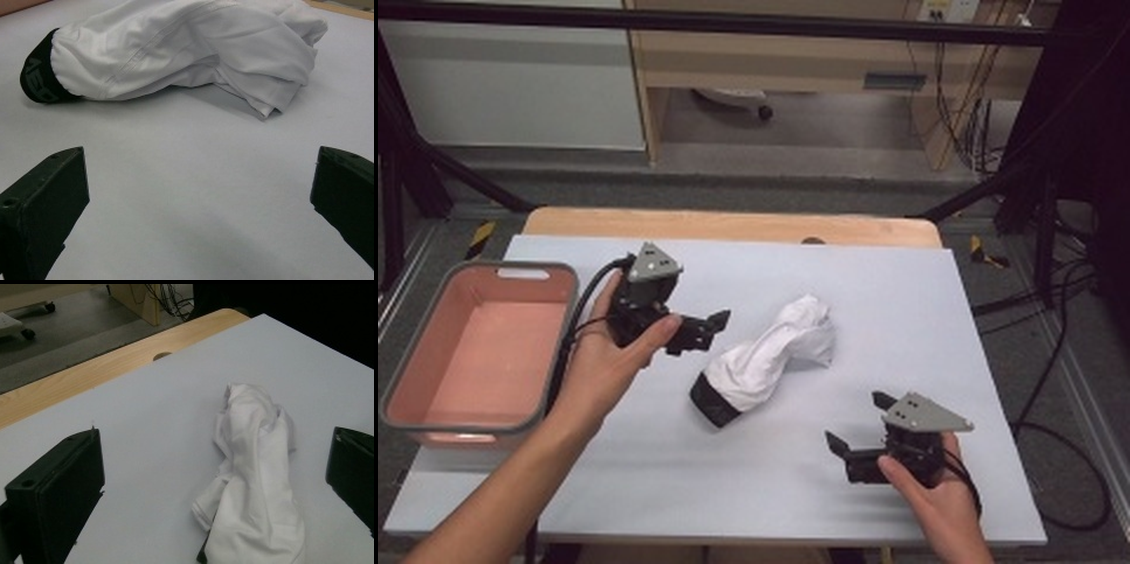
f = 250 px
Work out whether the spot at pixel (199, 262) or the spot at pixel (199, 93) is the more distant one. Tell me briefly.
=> The spot at pixel (199, 93) is further away.
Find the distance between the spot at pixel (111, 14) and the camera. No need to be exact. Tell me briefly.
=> It's about 193mm away.
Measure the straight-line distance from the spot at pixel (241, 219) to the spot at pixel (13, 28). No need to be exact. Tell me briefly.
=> I'd say 360mm.
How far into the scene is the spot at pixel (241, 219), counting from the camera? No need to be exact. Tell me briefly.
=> About 142mm.
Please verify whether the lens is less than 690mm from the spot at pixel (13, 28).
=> Yep
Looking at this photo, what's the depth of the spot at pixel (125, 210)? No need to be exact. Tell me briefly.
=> Close to 145mm.
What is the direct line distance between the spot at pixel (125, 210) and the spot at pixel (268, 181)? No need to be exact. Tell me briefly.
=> 88mm or so.
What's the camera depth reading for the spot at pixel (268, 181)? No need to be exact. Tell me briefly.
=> The spot at pixel (268, 181) sits about 160mm away.
